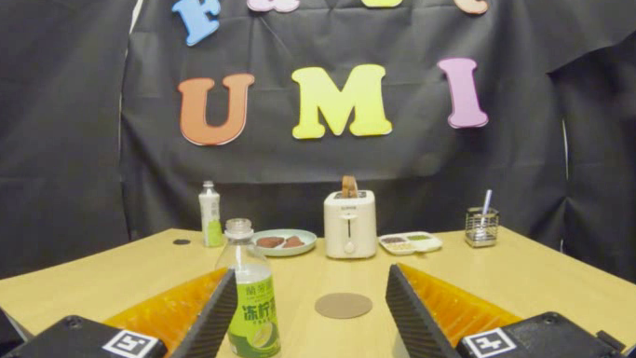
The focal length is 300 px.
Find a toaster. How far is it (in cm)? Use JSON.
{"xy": [350, 225], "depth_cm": 69.0}
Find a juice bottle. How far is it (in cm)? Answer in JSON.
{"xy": [253, 299], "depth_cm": 26.4}
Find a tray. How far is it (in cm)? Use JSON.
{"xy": [411, 242], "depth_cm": 74.4}
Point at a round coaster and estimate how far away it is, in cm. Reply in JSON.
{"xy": [344, 305], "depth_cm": 44.1}
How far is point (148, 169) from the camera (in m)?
1.081
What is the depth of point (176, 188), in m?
1.058
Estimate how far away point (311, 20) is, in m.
1.117
